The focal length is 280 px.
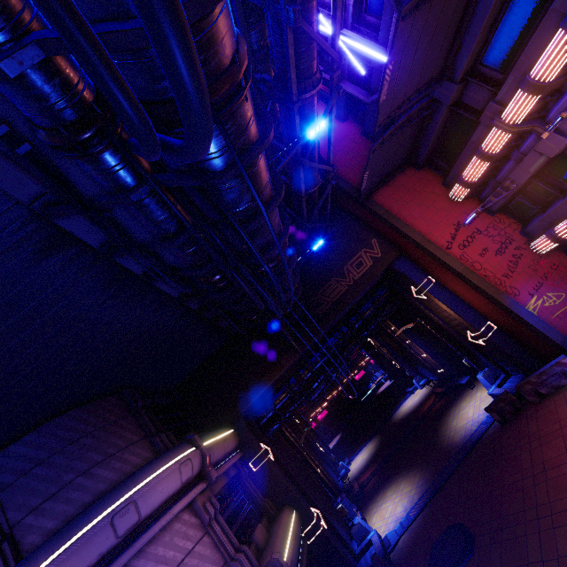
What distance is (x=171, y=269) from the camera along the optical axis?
7.11m

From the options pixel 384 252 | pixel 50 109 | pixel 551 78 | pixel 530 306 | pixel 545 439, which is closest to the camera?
pixel 50 109

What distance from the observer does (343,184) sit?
1688 cm

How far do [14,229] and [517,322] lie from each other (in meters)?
18.8

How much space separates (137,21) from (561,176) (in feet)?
54.7

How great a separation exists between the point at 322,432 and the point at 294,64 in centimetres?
6392

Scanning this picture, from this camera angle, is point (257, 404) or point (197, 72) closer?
point (197, 72)

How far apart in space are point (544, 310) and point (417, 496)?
11332 millimetres

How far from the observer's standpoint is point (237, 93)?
3.78 m

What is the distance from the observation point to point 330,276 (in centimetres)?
1722

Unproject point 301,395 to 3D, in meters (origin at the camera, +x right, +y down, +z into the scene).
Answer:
(1.26, 7.78, 19.69)

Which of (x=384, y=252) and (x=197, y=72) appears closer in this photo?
(x=197, y=72)

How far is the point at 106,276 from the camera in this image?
7.07 meters

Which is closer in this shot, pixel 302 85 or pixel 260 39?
pixel 302 85

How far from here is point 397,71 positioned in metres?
9.89

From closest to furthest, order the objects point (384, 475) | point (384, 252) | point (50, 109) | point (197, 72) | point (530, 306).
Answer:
1. point (197, 72)
2. point (50, 109)
3. point (530, 306)
4. point (384, 252)
5. point (384, 475)

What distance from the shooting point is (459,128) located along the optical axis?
14102 millimetres

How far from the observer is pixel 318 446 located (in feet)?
101

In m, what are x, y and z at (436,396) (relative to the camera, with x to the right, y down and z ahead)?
(12.71, 9.39, 23.58)

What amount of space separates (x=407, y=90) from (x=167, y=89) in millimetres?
11736

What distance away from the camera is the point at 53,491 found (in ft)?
26.3

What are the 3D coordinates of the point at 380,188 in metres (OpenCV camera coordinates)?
(5.70, -5.60, 16.67)

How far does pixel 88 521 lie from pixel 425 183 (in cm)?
1994
